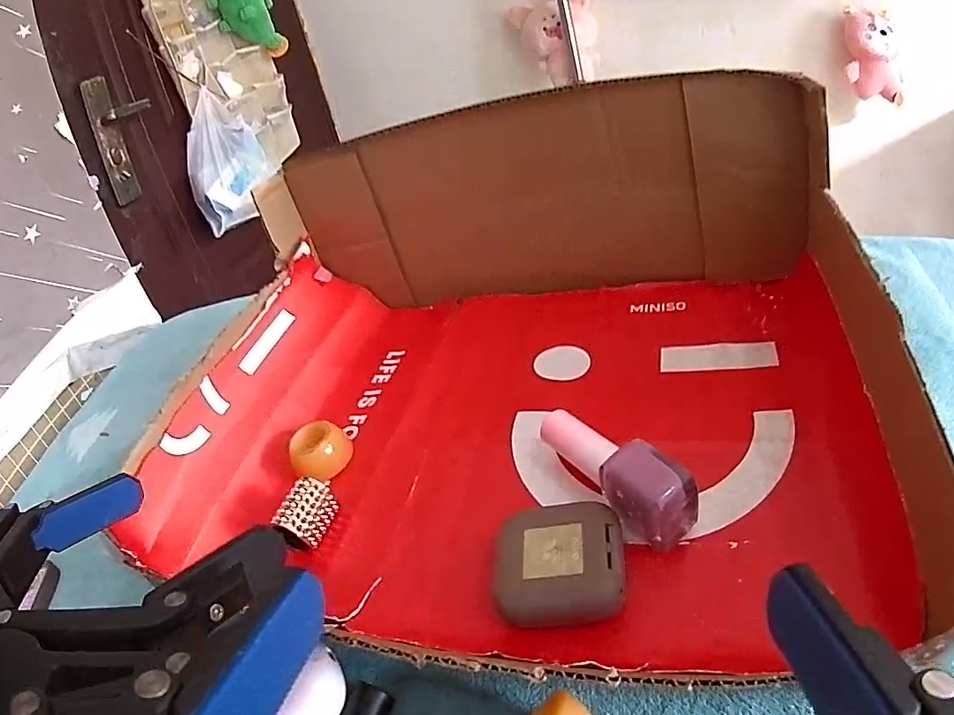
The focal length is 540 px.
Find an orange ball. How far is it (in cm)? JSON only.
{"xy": [323, 449], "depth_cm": 27.1}
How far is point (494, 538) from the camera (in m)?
0.23
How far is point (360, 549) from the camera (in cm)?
23.7
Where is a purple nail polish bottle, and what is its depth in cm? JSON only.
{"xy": [652, 493], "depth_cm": 19.0}
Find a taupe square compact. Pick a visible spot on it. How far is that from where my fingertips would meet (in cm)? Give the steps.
Where the fingertips would meet: pixel (548, 564), depth ~ 12.9 cm
Taupe square compact: pixel (559, 573), depth ~ 18.8 cm
Forward = object depth - fingertip depth = 18.8 - 12.9 = 5.9 cm
Right of the fingertips ~ 0.4 cm
Down from the fingertips ~ 2.0 cm
Total distance = sqrt(forward**2 + right**2 + down**2) = sqrt(5.9**2 + 0.4**2 + 2.0**2) = 6.2 cm
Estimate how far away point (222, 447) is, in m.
0.28
